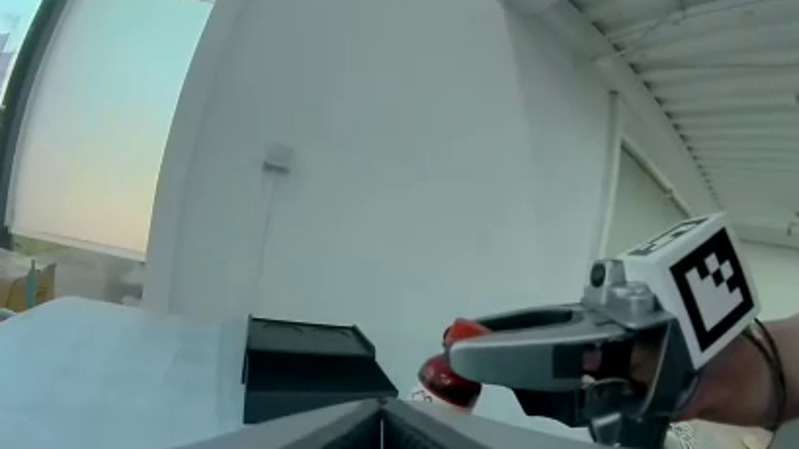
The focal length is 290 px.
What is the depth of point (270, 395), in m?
0.375
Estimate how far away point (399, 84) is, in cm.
107.3
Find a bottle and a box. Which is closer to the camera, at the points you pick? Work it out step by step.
Bottle: at (448, 369), depth: about 17.2 cm
Box: at (309, 366), depth: about 51.6 cm
Depths: 17.2 < 51.6
Closer to the camera: bottle
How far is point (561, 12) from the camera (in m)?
1.231
